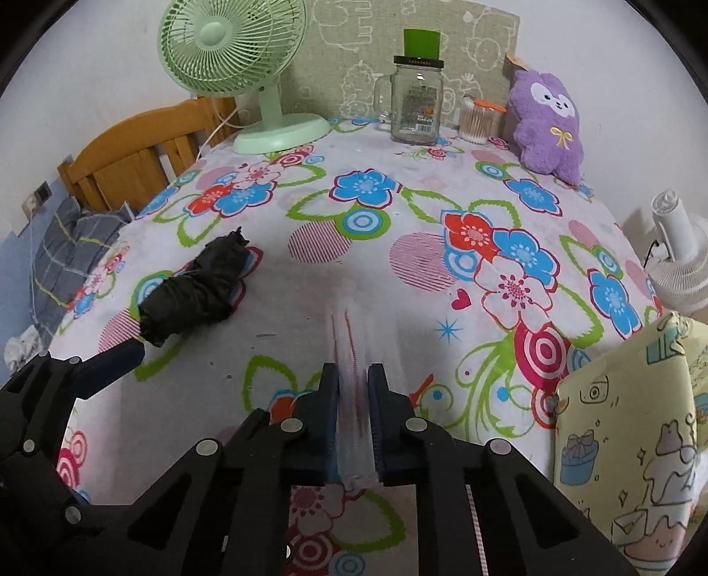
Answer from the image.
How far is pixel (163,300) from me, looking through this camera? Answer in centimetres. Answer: Approximately 14.0 centimetres
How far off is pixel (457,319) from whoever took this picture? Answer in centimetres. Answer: Approximately 16.9 centimetres
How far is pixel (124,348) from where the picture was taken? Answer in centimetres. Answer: Approximately 11.2 centimetres
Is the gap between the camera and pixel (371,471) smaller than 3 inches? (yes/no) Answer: No
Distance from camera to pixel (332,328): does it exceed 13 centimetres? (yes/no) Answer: Yes
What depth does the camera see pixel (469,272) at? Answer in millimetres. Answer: Approximately 193 millimetres
